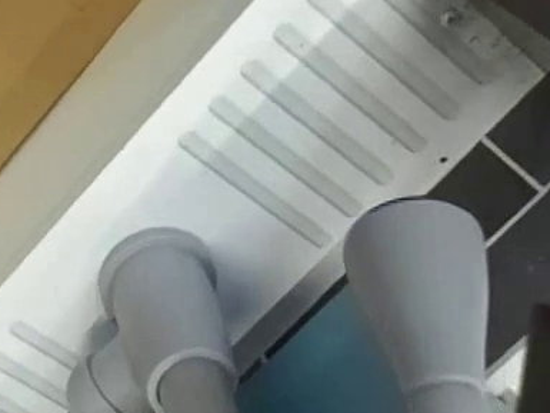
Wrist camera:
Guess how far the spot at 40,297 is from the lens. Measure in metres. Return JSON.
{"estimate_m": 0.437}
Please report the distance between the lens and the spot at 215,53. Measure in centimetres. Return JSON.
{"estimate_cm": 40.8}
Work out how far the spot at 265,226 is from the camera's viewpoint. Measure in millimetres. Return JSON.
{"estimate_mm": 447}
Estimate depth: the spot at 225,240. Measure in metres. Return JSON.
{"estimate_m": 0.445}
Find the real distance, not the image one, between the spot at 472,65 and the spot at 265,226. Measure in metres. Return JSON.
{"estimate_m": 0.103}
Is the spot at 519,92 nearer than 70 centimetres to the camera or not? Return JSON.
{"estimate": true}
